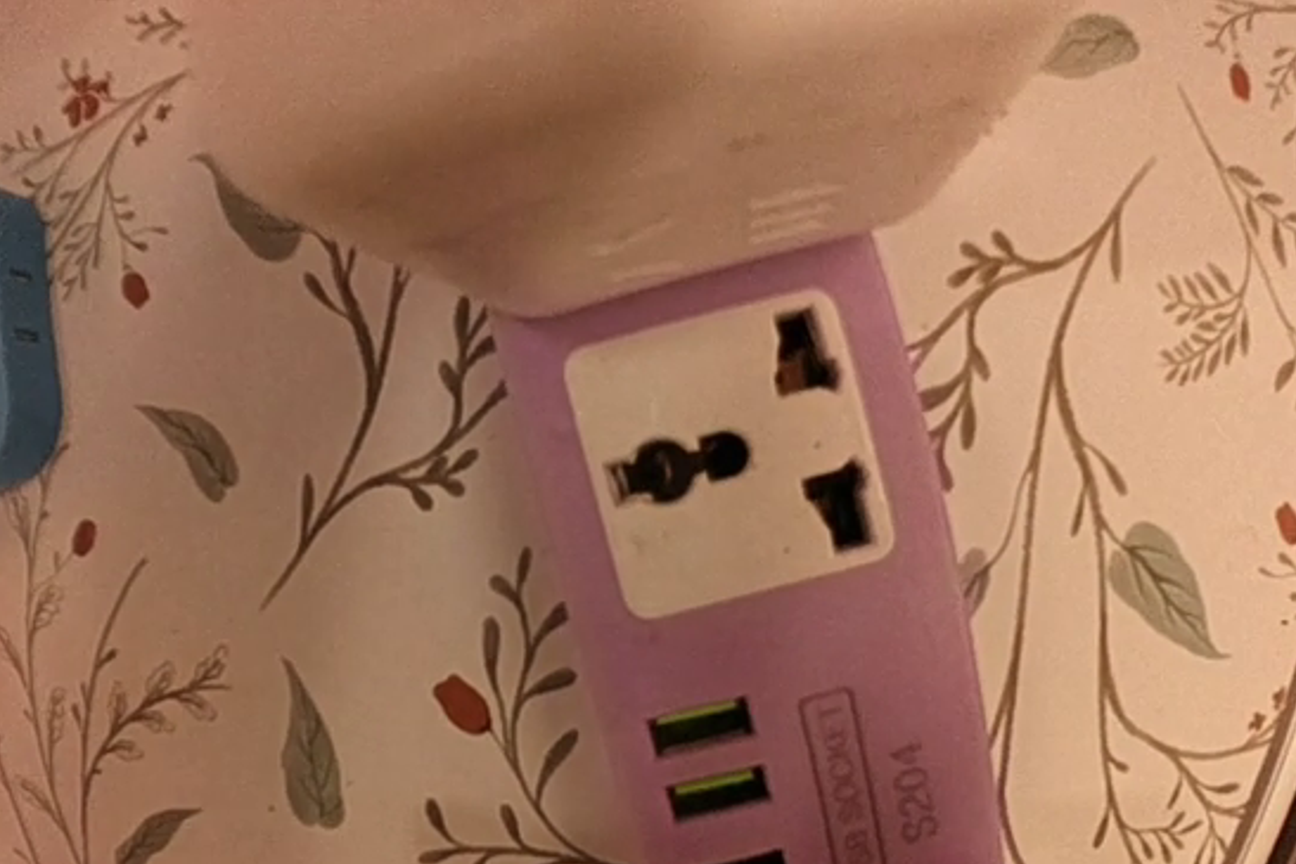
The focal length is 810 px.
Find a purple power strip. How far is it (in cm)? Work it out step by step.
Location: (809, 798)
Edges: (587, 678), (959, 585)
Span in pixels = √((959 − 587)² + (678 − 585)²) = 383 px
Real span ≈ 4.8 cm
Depth = focal length × real span / span in pixels = 810 × 4.8 / 383 = 10.2 cm
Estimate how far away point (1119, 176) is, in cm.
11.4
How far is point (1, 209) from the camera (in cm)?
11.6
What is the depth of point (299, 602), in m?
0.13
